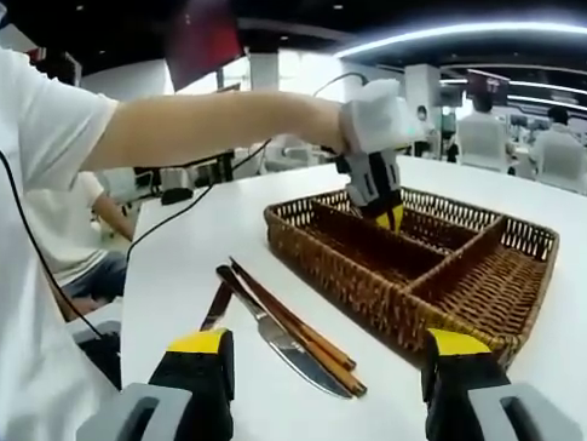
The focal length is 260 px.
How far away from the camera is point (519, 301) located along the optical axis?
16.8 cm

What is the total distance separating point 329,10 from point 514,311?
154.14 inches

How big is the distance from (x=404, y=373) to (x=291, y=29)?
167.57 inches

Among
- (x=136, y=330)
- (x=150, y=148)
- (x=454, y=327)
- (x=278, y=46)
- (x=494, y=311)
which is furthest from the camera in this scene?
(x=278, y=46)

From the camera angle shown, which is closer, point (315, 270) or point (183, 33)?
point (315, 270)

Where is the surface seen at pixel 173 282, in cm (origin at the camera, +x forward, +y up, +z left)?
(29.5, -7.7, 15.4)

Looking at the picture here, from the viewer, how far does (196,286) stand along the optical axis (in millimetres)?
286

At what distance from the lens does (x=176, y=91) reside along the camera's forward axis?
1004mm

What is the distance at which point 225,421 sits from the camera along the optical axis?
68mm

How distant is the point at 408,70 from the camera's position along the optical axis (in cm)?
435.4

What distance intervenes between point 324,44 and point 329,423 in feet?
16.150

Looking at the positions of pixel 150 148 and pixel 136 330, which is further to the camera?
pixel 150 148

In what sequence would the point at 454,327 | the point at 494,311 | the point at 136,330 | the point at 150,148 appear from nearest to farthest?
the point at 454,327
the point at 494,311
the point at 136,330
the point at 150,148

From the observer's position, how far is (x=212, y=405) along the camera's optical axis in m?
0.065

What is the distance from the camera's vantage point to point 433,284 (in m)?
0.189

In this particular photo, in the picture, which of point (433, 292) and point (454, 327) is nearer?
point (454, 327)

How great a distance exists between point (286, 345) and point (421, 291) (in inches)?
4.65

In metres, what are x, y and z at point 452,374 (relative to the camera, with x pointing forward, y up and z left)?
(0.060, -0.050, -0.050)

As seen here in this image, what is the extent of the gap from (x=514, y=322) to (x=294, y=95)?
1.083 feet

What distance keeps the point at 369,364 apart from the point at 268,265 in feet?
0.607

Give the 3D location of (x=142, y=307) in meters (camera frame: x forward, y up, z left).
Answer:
(0.248, -0.097, 0.178)

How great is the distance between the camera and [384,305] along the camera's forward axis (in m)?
0.179

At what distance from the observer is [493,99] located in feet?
6.936
